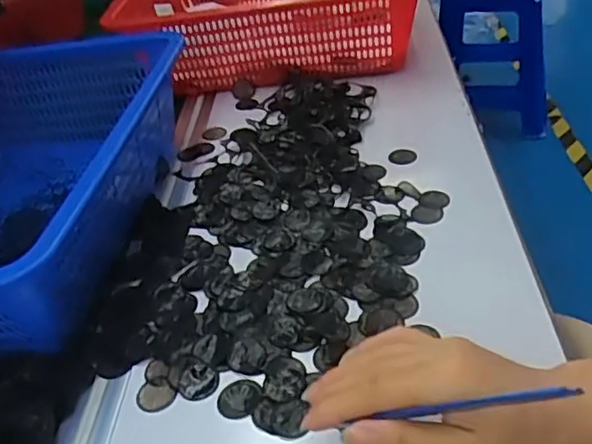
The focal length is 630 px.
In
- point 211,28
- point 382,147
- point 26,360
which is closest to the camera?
point 26,360

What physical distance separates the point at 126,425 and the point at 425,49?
1.881ft

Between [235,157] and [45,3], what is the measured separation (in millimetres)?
539

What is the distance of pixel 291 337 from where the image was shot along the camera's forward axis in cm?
46.1

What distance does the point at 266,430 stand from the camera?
0.406m

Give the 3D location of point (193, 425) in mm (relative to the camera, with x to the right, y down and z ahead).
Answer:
(-67, 132, 416)

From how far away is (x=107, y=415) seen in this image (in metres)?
0.433

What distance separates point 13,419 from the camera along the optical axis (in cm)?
42.1

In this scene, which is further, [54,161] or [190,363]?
[54,161]

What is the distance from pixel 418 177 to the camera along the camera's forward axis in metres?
0.600

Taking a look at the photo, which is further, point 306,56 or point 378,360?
point 306,56

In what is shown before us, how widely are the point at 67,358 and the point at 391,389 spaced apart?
0.262 meters

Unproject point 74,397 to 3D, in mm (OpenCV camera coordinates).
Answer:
(-155, 122, 447)

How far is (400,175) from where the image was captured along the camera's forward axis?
60.9cm

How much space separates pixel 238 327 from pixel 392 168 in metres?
0.239

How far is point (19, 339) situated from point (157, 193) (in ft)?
0.728

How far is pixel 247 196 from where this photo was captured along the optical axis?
1.988ft

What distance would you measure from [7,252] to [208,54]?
0.321m

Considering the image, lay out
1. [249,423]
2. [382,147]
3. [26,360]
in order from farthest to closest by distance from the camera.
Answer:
[382,147] > [26,360] > [249,423]

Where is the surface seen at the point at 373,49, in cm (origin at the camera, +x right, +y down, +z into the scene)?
(9.2, -20.3, 74.2)

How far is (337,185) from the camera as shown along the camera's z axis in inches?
23.61

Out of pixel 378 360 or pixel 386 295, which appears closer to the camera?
pixel 378 360

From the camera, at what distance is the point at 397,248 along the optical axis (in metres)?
0.523
